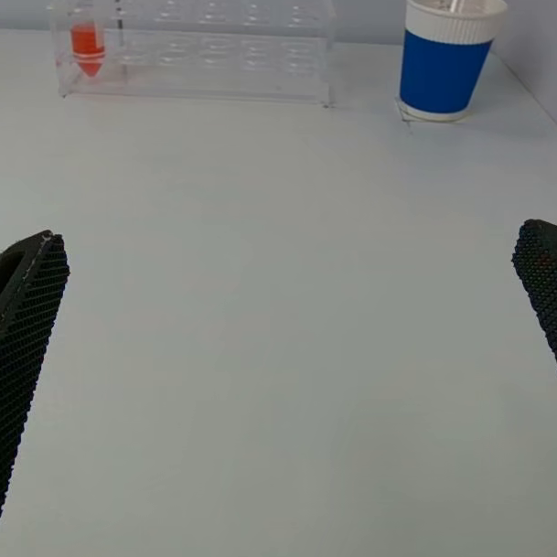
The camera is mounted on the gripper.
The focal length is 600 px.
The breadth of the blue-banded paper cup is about 6.4 cm.
